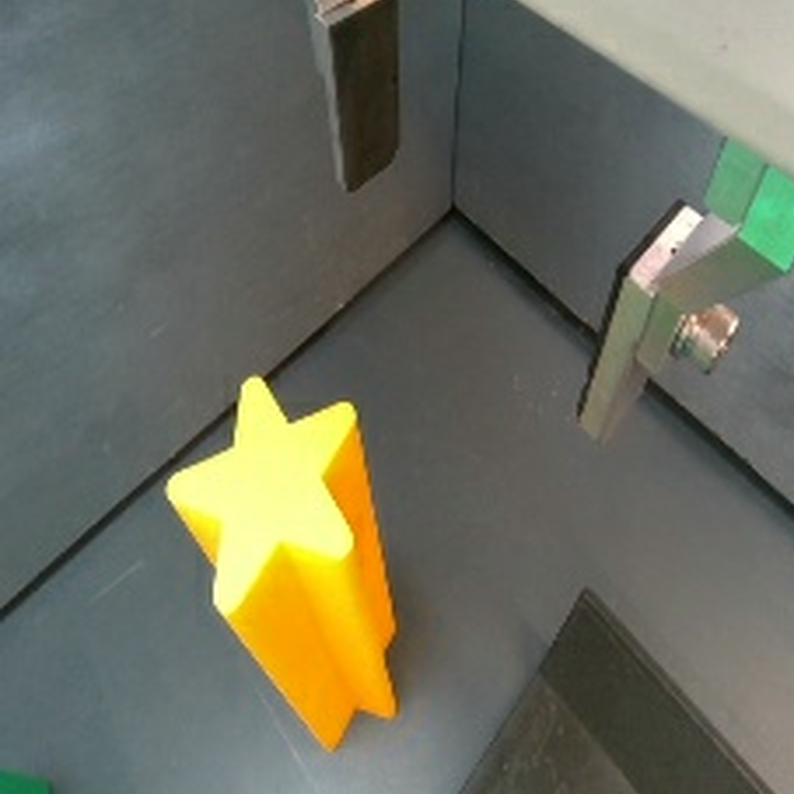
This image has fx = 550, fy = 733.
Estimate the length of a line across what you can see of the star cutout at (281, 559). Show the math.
Actual span ≈ 12.3 cm
Opposite edges: (248, 379), (315, 737)
Span in the image = sqrt((315 - 248)^2 + (737 - 379)^2) = 364 px
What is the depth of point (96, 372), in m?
0.29
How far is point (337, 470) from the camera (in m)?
0.16
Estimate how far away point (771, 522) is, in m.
0.30
